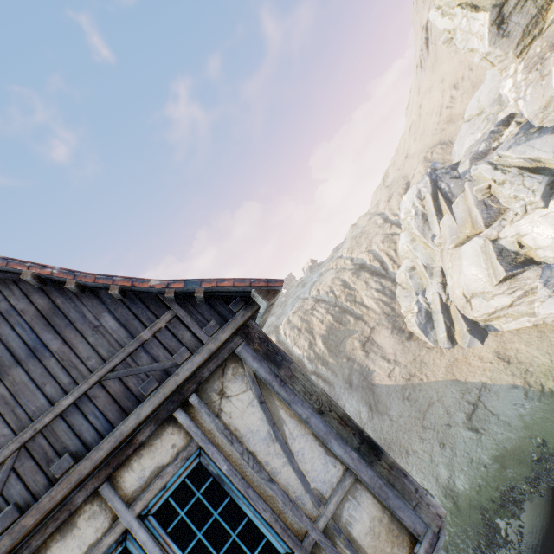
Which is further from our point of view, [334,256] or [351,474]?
[334,256]

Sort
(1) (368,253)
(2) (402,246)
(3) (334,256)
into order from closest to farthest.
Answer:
(2) (402,246)
(1) (368,253)
(3) (334,256)

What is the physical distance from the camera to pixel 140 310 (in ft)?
10.4

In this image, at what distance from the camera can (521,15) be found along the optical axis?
1891cm

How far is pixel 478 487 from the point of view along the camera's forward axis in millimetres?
13711

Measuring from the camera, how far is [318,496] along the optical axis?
2879 mm

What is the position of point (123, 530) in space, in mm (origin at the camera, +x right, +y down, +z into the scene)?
(-1398, 2303, 2520)

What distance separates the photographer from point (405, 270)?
31.3m

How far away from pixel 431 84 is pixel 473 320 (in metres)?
54.7

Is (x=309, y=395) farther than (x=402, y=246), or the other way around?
(x=402, y=246)

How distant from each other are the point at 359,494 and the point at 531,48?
1193 inches

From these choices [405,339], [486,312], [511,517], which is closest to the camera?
[511,517]

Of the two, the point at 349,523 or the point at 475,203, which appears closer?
the point at 349,523

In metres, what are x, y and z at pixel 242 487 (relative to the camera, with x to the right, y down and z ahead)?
(-0.34, 2.11, 2.78)

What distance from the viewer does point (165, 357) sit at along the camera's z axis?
9.88ft

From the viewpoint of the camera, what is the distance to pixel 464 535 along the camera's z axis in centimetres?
1266

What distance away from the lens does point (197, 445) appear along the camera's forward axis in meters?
2.86

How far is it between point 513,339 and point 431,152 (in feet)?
112

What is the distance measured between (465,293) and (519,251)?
4.66 metres

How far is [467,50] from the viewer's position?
22.5 metres

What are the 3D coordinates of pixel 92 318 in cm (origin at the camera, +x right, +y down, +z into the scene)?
(-204, 45, 305)

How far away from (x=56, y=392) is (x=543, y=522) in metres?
17.3

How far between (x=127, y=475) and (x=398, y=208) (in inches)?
1860
